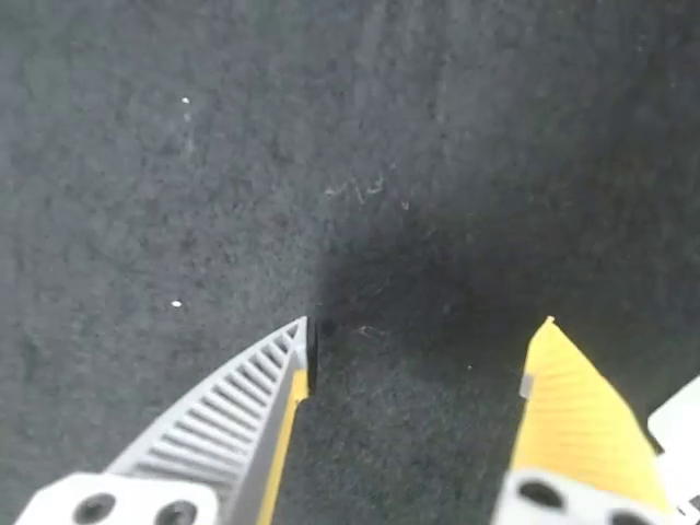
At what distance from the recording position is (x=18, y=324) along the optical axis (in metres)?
0.134

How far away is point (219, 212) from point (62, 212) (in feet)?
0.128

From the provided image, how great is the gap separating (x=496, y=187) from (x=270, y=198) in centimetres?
5.4

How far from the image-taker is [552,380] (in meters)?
0.100

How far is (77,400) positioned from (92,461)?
20 millimetres

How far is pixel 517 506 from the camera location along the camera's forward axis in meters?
0.068

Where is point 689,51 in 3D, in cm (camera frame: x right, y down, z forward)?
(7.7, -4.5, 10.8)

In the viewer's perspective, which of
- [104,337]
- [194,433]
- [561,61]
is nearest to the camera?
[194,433]

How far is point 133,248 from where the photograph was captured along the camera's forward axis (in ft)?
0.413

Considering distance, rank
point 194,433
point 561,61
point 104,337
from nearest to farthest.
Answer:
point 194,433
point 561,61
point 104,337

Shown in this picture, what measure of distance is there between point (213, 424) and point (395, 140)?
7.2 centimetres

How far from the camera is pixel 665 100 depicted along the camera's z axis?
111 millimetres

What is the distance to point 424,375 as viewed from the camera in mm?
133

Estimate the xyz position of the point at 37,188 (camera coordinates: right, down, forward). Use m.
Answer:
(-0.073, -0.017, 0.122)

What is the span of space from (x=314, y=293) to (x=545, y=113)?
6.9 cm

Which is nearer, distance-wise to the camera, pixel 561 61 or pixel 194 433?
pixel 194 433

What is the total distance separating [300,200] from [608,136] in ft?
0.237

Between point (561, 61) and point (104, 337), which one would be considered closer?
point (561, 61)

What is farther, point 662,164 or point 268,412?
point 662,164

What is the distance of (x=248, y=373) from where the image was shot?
0.341 feet

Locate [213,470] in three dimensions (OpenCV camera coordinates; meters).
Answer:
(-0.020, 0.034, 0.079)

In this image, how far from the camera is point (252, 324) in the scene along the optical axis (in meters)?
0.131

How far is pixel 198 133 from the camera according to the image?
0.116 metres
